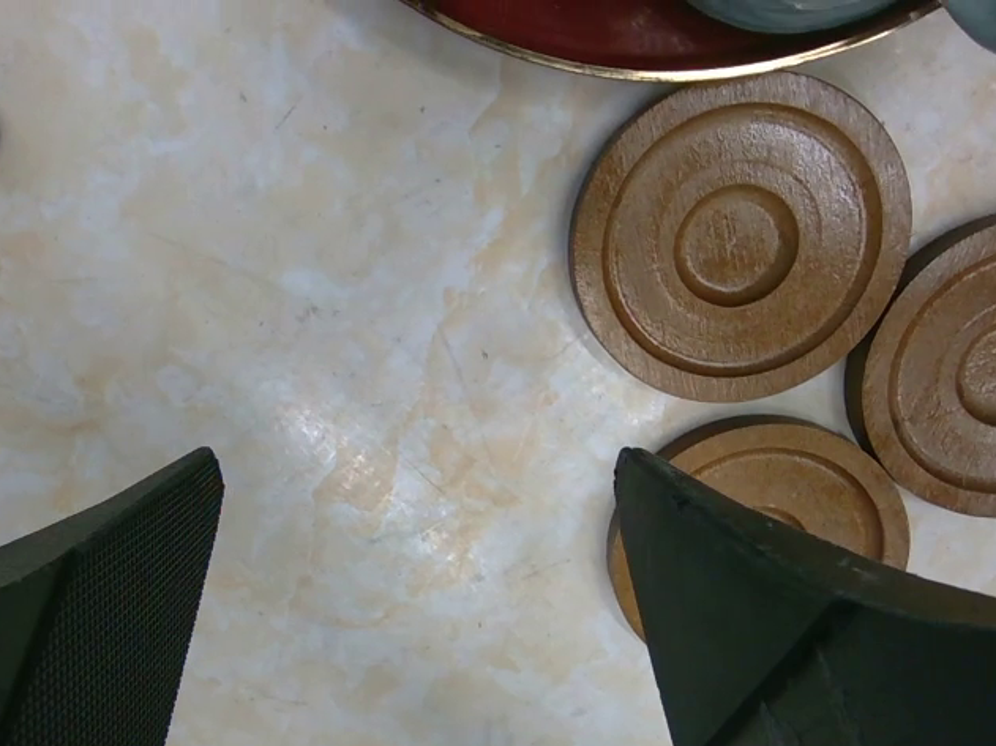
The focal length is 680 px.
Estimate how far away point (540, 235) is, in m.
0.24
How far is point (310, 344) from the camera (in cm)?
25.6
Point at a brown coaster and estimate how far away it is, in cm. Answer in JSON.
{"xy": [737, 245], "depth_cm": 23.2}
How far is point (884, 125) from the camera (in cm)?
22.4
